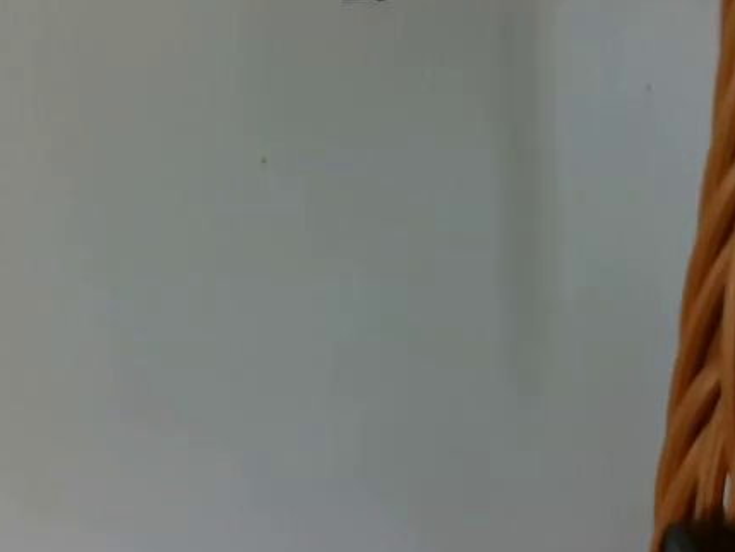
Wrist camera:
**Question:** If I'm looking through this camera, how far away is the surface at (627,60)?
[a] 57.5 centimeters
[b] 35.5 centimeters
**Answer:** b

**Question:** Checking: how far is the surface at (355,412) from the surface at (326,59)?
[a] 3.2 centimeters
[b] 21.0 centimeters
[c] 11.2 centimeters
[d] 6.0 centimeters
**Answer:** c

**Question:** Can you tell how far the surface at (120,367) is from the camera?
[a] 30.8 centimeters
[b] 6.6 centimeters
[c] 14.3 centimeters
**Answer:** a

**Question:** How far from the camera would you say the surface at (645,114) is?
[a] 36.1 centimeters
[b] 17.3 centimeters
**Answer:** a

